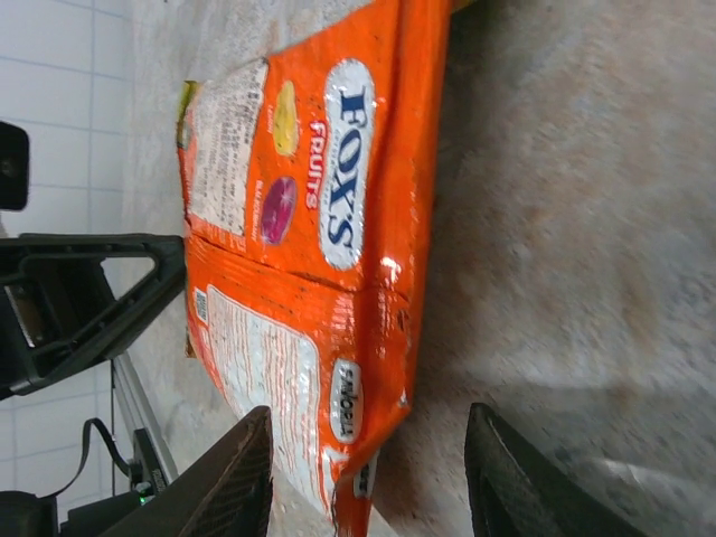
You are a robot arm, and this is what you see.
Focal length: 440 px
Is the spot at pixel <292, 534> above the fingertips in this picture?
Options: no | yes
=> no
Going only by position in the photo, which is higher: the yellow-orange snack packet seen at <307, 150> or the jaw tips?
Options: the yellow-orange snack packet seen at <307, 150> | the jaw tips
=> the yellow-orange snack packet seen at <307, 150>
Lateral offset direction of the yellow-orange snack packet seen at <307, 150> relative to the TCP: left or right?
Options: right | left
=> left
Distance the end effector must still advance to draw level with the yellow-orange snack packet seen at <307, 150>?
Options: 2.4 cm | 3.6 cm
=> 3.6 cm
